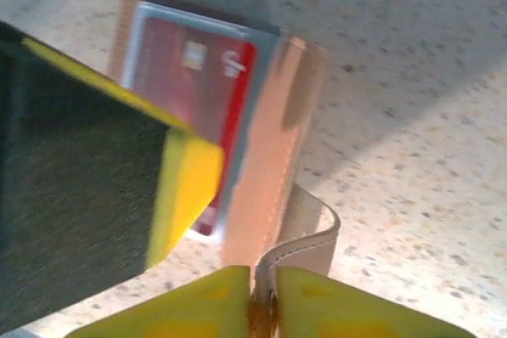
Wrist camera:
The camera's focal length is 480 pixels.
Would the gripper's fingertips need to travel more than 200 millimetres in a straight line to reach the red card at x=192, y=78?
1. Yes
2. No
2
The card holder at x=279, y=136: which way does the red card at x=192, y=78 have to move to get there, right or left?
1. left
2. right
2
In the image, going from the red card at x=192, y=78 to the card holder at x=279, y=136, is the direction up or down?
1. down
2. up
1
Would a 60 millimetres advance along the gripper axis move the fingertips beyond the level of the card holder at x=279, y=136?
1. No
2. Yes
1
